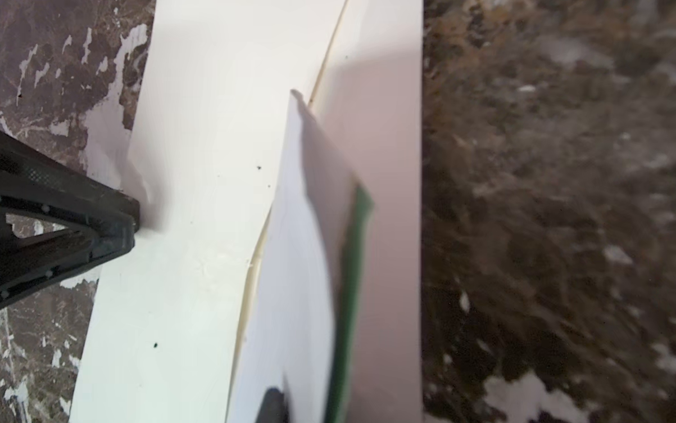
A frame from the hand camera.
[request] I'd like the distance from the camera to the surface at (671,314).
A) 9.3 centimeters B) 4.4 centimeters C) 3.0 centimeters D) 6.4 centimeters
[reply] A) 9.3 centimeters
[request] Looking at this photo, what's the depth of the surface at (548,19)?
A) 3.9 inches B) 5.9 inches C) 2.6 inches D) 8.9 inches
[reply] A) 3.9 inches
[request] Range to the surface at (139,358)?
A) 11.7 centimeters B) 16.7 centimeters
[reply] B) 16.7 centimeters
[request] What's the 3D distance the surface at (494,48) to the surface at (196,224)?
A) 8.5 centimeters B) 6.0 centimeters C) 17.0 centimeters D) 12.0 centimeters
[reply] D) 12.0 centimeters
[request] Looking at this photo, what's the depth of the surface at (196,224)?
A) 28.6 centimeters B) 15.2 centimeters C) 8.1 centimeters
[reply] B) 15.2 centimeters
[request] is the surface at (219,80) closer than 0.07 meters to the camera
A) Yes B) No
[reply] B) No
